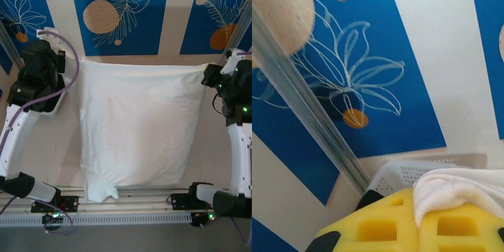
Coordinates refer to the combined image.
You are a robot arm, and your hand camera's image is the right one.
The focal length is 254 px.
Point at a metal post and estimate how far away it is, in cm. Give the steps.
Pixel: (287, 83)
Edges: (272, 84), (296, 68)
Apparent size = √((296 − 272)² + (84 − 68)²) = 29 px
Physical size ≈ 5.5 cm
Distance from the camera = focal length × physical size / apparent size = 254 × 5.5 / 29 = 48.2 cm
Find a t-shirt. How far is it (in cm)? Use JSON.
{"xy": [466, 189], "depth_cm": 8.1}
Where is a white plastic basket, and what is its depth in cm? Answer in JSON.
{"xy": [403, 174], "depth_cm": 66.4}
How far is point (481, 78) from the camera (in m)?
0.482
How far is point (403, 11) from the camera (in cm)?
42.3
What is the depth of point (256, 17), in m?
0.452
